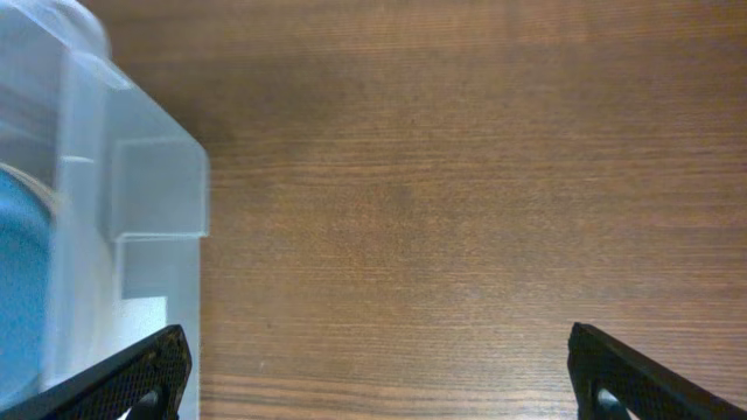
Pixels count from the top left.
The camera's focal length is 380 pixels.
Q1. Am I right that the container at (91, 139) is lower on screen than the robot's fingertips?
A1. no

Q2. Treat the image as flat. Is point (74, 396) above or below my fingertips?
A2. below

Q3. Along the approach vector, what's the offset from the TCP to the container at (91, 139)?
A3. 8 cm

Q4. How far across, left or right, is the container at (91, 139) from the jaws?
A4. left 11 cm

